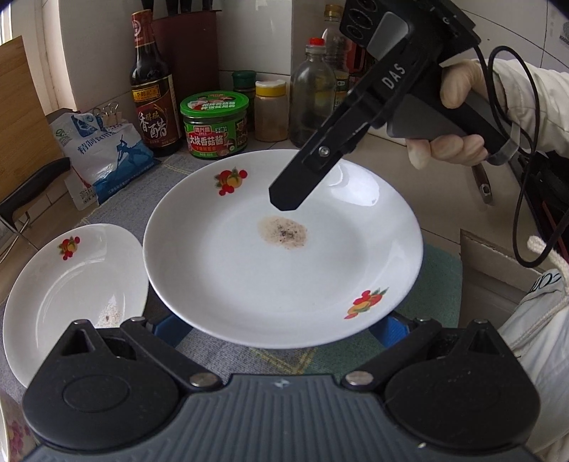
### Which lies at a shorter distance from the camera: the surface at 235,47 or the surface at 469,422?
surface at 469,422

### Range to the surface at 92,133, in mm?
286

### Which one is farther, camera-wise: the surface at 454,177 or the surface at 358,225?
surface at 454,177

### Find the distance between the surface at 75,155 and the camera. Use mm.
265

